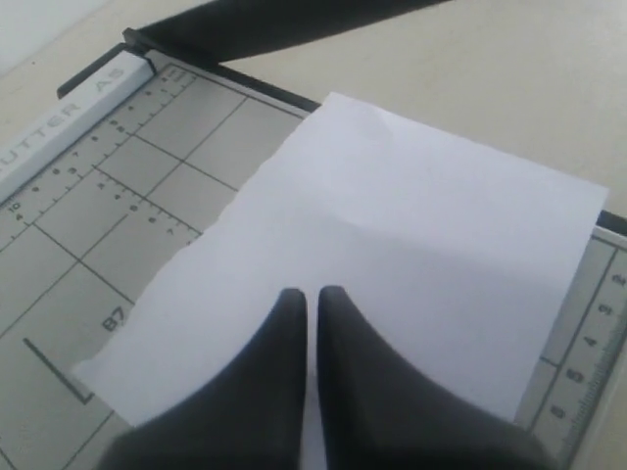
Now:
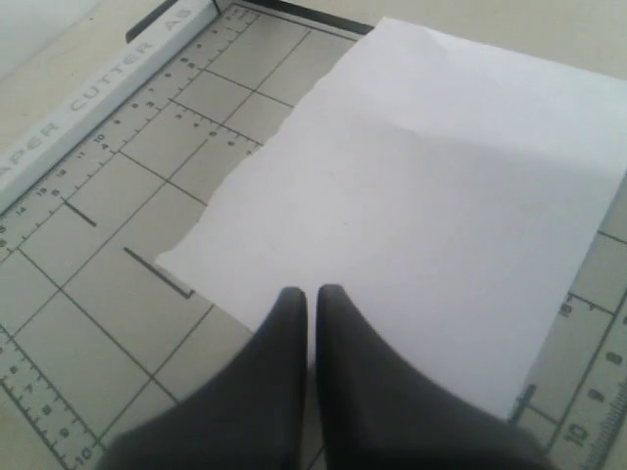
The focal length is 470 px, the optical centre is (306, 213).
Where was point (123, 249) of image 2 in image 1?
[24, 340]
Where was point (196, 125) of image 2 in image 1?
[117, 197]
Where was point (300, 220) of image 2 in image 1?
[215, 313]
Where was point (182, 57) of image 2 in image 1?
[112, 119]
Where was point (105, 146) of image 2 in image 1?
[19, 216]
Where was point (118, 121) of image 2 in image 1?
[36, 189]
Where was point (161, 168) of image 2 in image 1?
[74, 245]
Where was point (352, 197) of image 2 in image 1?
[272, 288]
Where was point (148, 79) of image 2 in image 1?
[73, 142]
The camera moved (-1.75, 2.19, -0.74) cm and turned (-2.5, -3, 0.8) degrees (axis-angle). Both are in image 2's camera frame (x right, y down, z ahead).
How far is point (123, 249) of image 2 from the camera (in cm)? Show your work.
Match in image 1: (24, 340)
Lens distortion: small
Corrected for the turn = (24, 340) rotated by (2.5, 3, -0.8) degrees = (61, 318)
Shift in y = 318 - 249 = 69 px
Pixels from centre = 318 - 213 = 105 px
Depth = (focal length × move down - pixels from centre × move ahead) / shift = (470 × 2.19 - 105 × (-0.74)) / 69 = (1029.3 - (-77.7)) / 69 = 1107 / 69 = 16.0 cm
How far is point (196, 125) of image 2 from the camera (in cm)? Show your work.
Match in image 1: (117, 197)
Lens distortion: small
Corrected for the turn = (117, 197) rotated by (2.5, 3, -0.8) degrees = (144, 179)
Shift in y = 179 - 125 = 54 px
Pixels from centre = 179 - 213 = -34 px
Depth = (focal length × move down - pixels from centre × move ahead) / shift = (470 × 2.19 - (-34) × (-0.74)) / 54 = (1029.3 - 25.16) / 54 = 1004.14 / 54 = 18.6 cm
